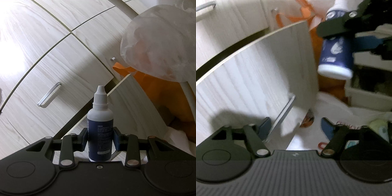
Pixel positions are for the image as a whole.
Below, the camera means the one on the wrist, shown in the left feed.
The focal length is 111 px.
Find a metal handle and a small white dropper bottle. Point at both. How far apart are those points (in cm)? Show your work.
Metal handle: at (48, 94), depth ≈ 29.2 cm
Small white dropper bottle: at (100, 129), depth ≈ 11.1 cm
Difference across the image ≈ 16.2 cm
Depth difference = 29.2 - 11.1 = 18.1 cm
Distance = √(difference across the image² + depth difference²) = √(16.2² + 18.1²) = 24.3 cm
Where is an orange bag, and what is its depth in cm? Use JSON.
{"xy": [158, 93], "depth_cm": 30.7}
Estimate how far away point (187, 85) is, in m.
0.17
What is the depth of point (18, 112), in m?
0.29
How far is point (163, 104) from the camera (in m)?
0.36
